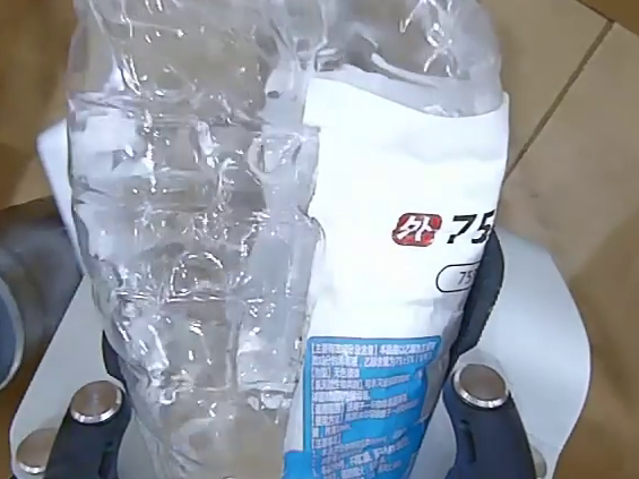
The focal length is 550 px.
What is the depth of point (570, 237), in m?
0.189
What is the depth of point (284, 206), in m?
0.081
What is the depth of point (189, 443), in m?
0.094
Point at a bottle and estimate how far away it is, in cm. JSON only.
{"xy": [291, 111], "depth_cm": 7.7}
